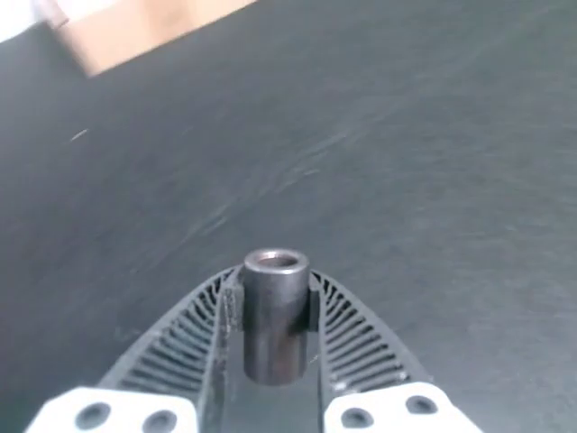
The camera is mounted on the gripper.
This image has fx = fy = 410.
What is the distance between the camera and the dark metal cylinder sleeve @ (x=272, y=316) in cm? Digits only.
12.0
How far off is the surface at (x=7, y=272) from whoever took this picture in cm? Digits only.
27.1
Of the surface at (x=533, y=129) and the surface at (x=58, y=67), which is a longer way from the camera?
surface at (x=58, y=67)
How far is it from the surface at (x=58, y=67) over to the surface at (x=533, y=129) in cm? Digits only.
40.9
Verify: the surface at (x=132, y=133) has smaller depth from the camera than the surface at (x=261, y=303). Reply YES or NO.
NO
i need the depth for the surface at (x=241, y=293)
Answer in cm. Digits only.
12.2
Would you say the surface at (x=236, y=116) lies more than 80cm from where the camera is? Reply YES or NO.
NO
